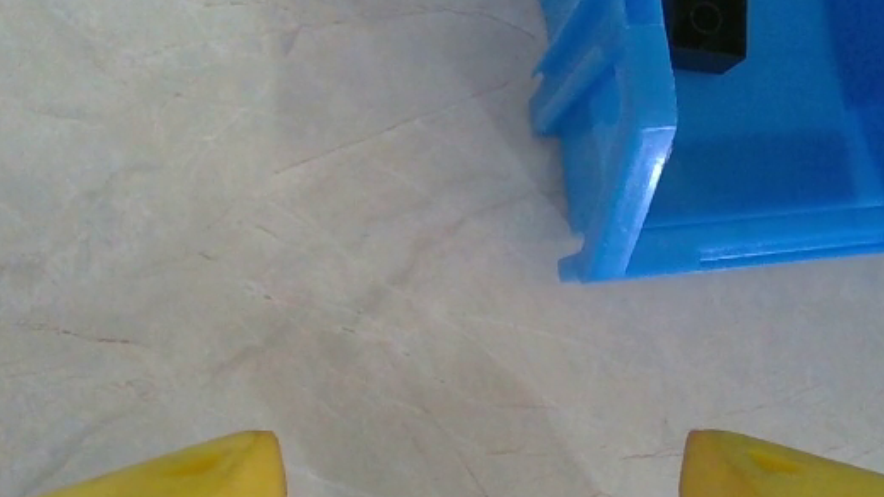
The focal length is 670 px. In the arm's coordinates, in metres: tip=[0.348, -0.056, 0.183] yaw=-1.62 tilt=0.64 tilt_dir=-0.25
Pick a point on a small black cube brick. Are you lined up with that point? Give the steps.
Small black cube brick: at (702, 7)
Spot straight below the gripper: (414, 382)
Error right in the picture ≈ 0.110 m
Error up in the picture ≈ 0.143 m
Picture right, in the arm's axes = (cos(yaw), sin(yaw)) = (cos(-1.62), sin(-1.62)) = (-0.049, -0.999)
Picture up, in the arm's axes = (-sin(yaw), cos(yaw)) = (0.999, -0.049)
Move = error right × picture right + error up × picture up = 0.110 × (-0.049, -0.999) + 0.143 × (0.999, -0.049) = (0.137, -0.117) m
Target = tip + move = (0.348, -0.056) + (0.137, -0.117) = (0.485, -0.173) m
Distance to move = √(0.137² + (-0.117)²) = 0.180 m
Lined up (within 0.02 m)? 0.180 ≥ 0.02, so no
